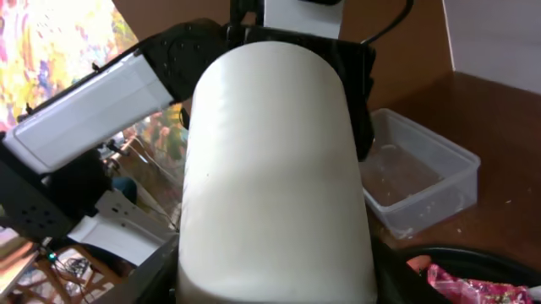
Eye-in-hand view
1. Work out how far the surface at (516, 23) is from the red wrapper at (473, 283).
My estimate is 59.3 centimeters.
